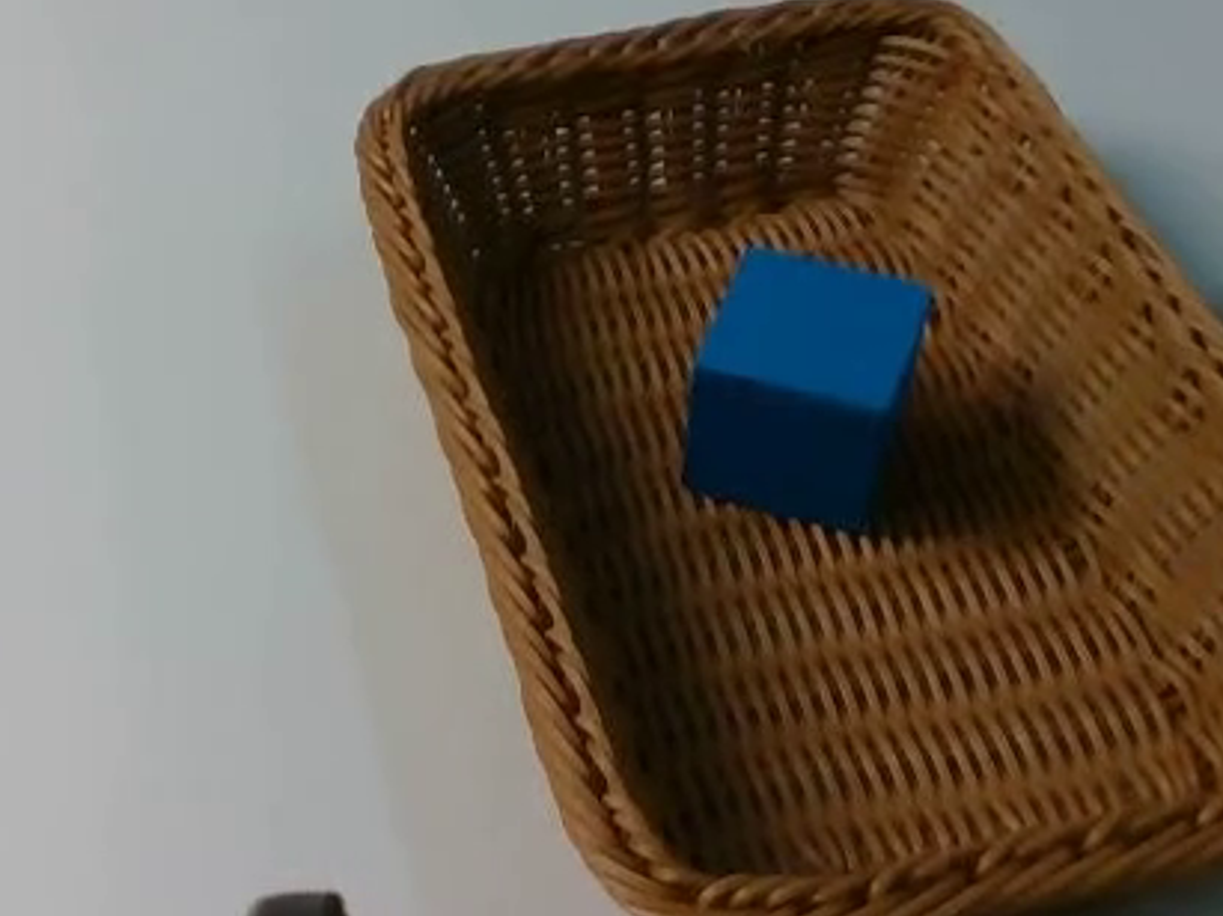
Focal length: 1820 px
Prompt: How broad is the blue cube (inches)? Return JSON.
Response: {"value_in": 2.1}

